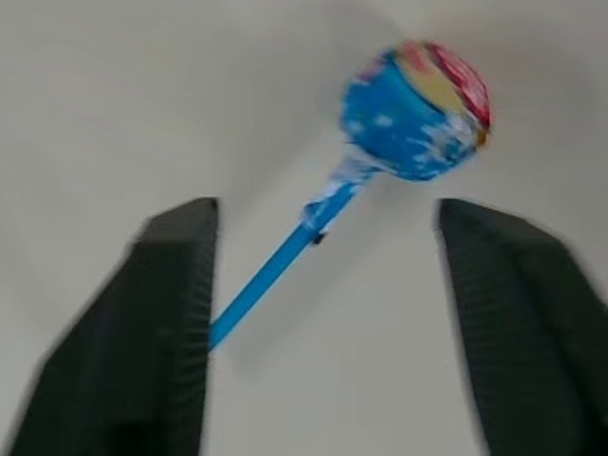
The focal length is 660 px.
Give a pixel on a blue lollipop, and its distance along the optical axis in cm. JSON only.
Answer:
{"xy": [415, 109], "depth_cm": 11.4}

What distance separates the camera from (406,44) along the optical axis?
12.1 cm

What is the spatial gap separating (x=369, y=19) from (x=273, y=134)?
0.03 m

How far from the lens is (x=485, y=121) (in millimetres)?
118

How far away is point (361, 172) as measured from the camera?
12.4 centimetres

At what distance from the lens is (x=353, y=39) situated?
0.426 ft

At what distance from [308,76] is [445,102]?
3.1cm

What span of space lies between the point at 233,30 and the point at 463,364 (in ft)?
0.27

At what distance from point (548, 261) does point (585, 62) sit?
6.2 centimetres

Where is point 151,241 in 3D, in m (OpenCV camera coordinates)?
(-0.019, 0.002, 0.081)

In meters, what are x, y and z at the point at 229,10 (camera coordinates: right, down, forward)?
(-0.016, -0.045, 0.133)

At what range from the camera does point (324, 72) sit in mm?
132

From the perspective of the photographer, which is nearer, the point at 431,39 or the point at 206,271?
the point at 206,271

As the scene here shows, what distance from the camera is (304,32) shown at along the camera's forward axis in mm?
131

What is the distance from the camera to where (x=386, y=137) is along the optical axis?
116 mm

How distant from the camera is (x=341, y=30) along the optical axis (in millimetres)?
130
